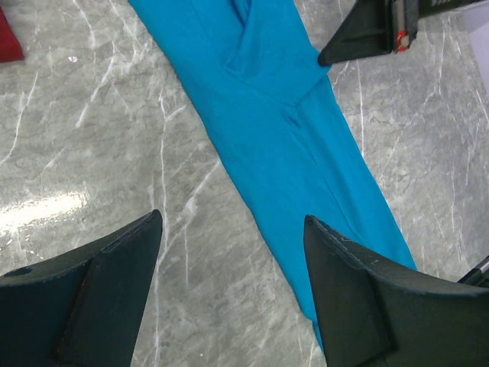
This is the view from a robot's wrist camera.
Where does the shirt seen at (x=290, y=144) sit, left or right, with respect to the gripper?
Right.
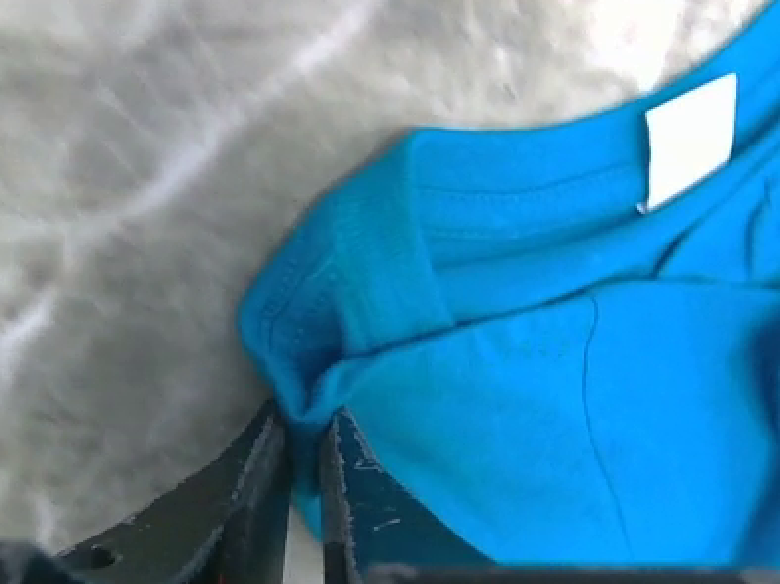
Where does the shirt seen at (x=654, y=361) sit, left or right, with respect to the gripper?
Right.
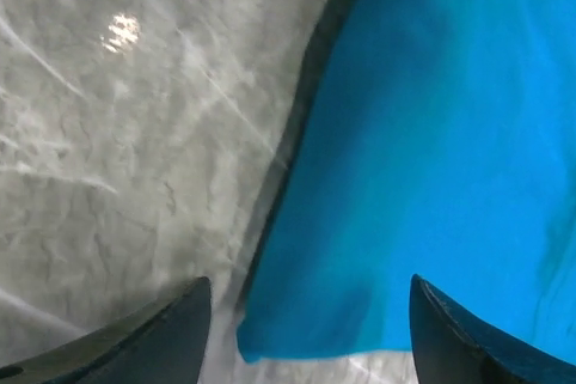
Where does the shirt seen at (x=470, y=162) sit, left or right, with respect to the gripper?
Right.
